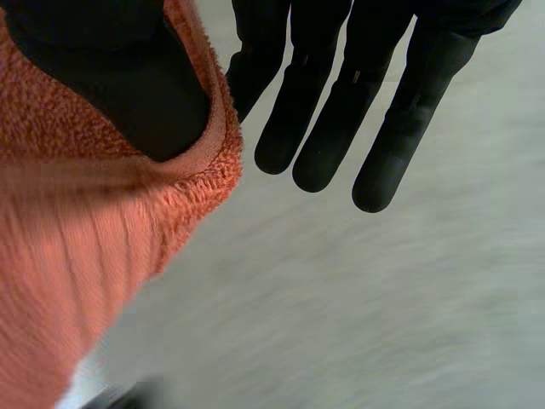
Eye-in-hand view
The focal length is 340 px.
How far away from the viewer does the point at <337, 187> sit, in centimetres? Reply in plain English.
The distance between the lens and the point at <337, 187> is 53.4 centimetres.
depth of the point at <345, 349>
[centimetres] Reply in plain English.
The z-distance from the camera to the point at <345, 349> is 55.2 centimetres.
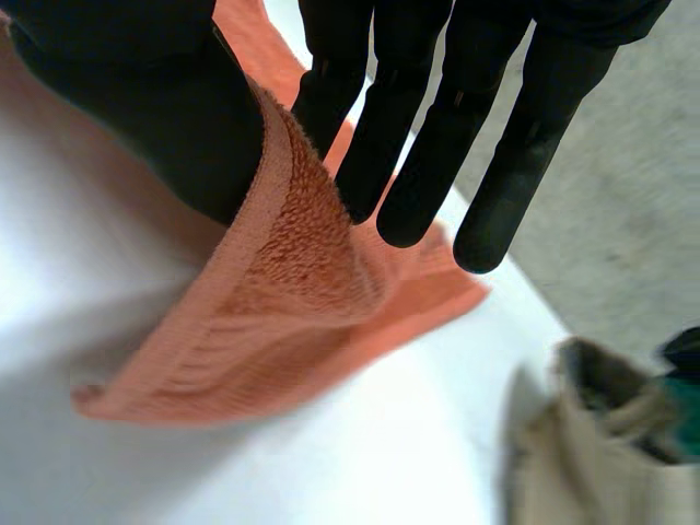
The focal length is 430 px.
How far away from the viewer does the point at <697, 327> sit, in centimetres? Reply in plain English.
The distance between the lens and the point at <697, 327> is 33.6 centimetres.
depth of the point at <299, 32>
[centimetres] Reply in plain English.
The z-distance from the camera to the point at <299, 32> is 57.5 centimetres.
